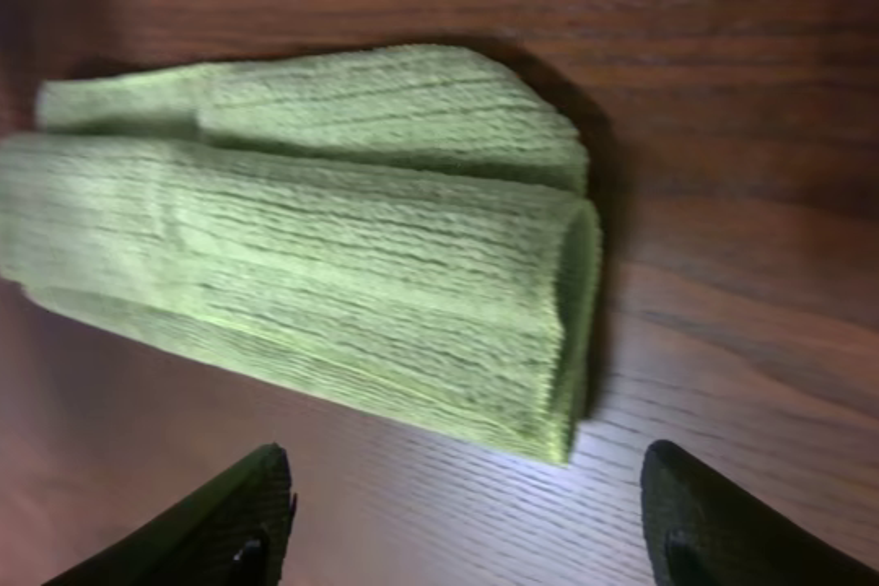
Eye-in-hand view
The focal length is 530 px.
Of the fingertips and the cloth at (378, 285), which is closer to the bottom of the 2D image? the fingertips
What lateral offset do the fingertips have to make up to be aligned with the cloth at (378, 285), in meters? left by 0.025m
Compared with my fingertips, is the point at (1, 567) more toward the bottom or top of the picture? bottom
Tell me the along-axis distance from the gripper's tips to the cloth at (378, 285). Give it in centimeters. 7.3cm
